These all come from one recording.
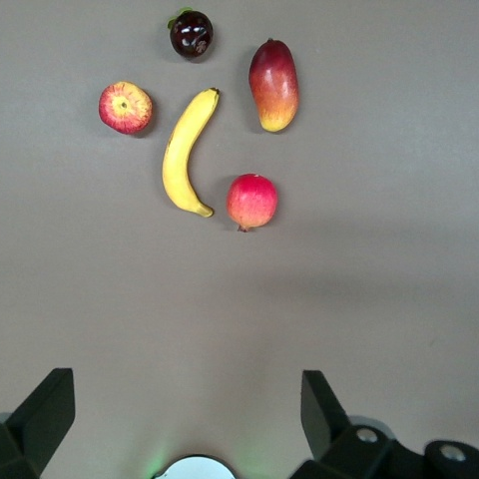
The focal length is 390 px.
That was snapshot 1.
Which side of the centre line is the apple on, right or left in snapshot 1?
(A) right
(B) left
B
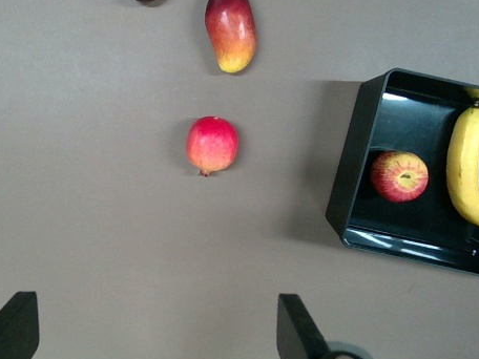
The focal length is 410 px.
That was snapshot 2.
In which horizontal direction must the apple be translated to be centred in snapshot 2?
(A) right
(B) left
B
